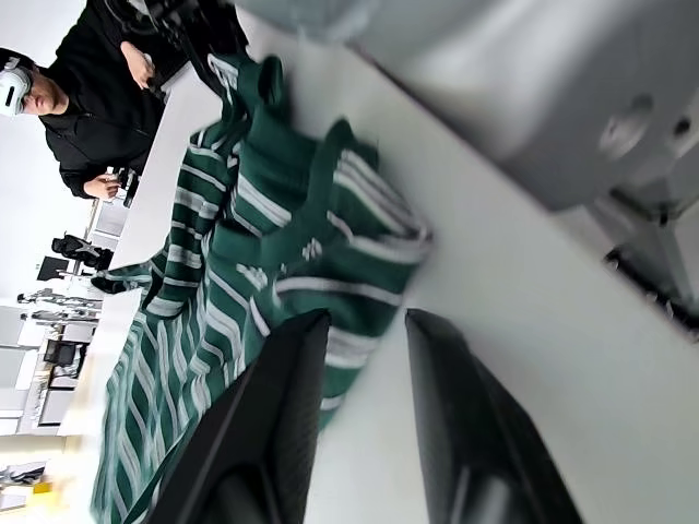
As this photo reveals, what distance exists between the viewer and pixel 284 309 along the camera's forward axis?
0.391ft

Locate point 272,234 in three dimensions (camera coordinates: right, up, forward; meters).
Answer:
(-0.040, 0.024, 0.155)

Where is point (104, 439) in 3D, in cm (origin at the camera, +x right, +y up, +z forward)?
(-26.0, -15.9, 34.0)

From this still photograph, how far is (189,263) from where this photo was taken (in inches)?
10.32

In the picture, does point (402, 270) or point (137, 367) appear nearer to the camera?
point (402, 270)

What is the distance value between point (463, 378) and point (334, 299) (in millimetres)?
56

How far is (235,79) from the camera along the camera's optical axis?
20.2 centimetres

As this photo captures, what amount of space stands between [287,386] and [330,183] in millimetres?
84

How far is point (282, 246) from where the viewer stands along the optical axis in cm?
14.4

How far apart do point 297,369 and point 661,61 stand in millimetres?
118

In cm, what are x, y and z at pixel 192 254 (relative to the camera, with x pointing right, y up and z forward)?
(-13.0, 2.4, 26.2)

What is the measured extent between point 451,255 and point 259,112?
126mm

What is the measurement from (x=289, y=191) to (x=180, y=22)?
0.609 ft

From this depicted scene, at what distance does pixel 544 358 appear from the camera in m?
0.082

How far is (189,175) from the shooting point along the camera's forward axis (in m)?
0.251

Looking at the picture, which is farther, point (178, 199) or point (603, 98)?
point (178, 199)

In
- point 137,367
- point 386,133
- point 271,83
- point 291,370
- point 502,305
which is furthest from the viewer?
point 137,367

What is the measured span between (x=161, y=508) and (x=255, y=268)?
136mm

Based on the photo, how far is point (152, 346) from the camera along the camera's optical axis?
288 mm

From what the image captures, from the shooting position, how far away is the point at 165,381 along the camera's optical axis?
0.254m

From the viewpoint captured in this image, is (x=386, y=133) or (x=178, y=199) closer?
(x=386, y=133)

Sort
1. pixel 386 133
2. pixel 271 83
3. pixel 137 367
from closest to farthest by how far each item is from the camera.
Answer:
pixel 386 133 → pixel 271 83 → pixel 137 367

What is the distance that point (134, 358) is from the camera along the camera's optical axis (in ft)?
0.999
